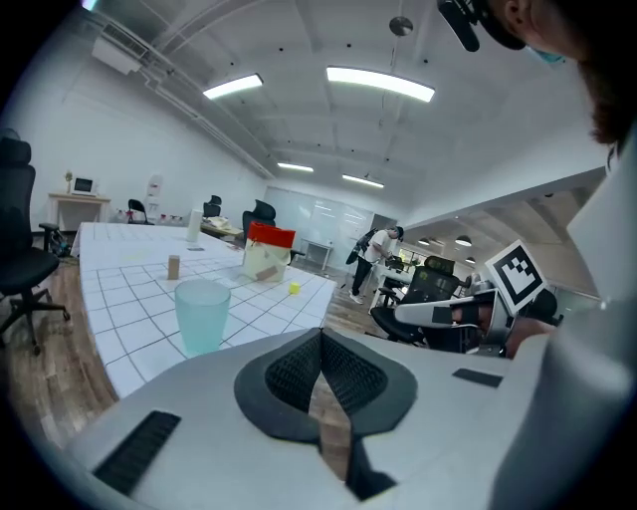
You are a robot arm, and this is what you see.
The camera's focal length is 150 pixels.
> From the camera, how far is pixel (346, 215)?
about 5.38 metres
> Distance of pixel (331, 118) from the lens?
about 2.85 metres
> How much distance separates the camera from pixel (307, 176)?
about 5.62 metres
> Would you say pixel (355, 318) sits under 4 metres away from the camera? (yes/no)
yes
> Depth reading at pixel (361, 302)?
about 2.70 metres
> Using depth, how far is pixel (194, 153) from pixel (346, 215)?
about 5.04 metres
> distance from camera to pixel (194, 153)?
about 2.69 metres
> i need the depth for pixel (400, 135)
about 2.79 metres
